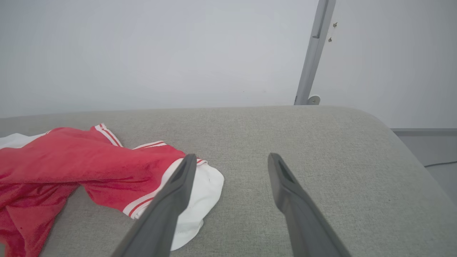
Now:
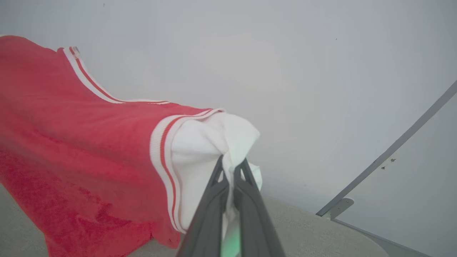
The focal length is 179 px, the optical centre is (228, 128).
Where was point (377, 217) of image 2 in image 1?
[346, 103]
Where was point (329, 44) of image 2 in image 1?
out of view
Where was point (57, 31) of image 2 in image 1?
out of view
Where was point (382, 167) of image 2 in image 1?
[329, 38]
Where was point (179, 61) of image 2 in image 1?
out of view
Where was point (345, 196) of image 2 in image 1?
[309, 91]
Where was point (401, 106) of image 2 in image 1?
out of view
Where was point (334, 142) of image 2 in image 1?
[271, 18]
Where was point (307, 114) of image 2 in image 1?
out of view
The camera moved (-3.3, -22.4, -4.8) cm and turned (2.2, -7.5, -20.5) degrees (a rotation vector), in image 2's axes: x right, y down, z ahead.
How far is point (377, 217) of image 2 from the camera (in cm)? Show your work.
In image 1: (346, 103)
Lens distortion: too large to triangulate
Estimated depth ~ 63.8 cm
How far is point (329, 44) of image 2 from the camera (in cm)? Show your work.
In image 1: out of view, so can't triangulate
Estimated depth ~ 33.5 cm
